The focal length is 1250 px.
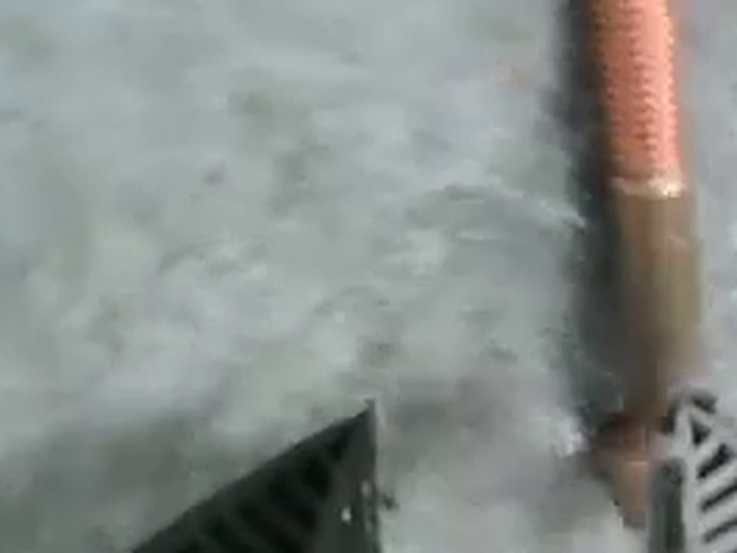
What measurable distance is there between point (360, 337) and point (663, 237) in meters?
0.037

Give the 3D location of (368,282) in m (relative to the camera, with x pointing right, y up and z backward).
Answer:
(0.000, -0.001, -0.140)

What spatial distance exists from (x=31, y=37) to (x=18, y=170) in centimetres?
1.4

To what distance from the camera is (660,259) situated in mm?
143

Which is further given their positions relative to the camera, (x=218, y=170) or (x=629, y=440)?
(x=629, y=440)

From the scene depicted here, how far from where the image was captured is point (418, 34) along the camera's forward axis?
12.7cm

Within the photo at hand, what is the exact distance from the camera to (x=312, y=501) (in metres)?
0.117

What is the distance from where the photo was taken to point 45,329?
0.438ft

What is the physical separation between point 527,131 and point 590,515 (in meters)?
0.057

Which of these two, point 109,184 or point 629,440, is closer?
point 109,184

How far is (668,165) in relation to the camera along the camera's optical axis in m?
0.138

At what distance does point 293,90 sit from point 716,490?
0.186 feet

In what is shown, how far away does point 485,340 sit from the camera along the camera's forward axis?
0.147 metres

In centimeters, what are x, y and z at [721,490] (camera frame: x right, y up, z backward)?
(3.1, -1.9, -10.7)

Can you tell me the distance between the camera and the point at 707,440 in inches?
4.52

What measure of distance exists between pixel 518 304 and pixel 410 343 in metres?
0.014

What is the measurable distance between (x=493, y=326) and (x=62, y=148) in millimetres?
53

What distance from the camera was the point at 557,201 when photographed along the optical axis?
0.461 ft

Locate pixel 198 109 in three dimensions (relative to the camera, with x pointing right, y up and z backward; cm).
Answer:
(-1.7, 1.7, -12.6)

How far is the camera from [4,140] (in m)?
0.123
